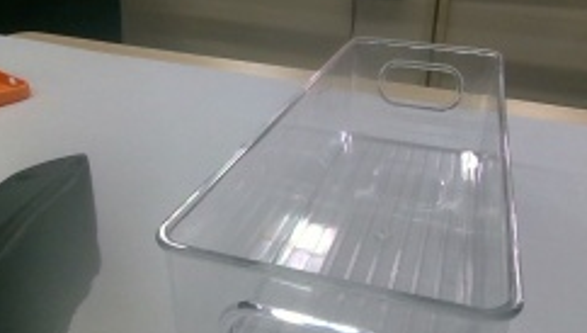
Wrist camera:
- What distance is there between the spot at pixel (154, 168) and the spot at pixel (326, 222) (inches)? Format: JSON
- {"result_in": 4.8}
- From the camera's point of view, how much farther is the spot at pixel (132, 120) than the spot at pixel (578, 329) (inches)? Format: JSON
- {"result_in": 7.3}
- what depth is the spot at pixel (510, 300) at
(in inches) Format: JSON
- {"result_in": 4.9}
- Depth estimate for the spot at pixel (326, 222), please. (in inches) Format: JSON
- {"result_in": 11.4}
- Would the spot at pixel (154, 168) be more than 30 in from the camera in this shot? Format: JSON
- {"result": false}
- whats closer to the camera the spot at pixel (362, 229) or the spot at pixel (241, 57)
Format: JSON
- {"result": "spot at pixel (362, 229)"}
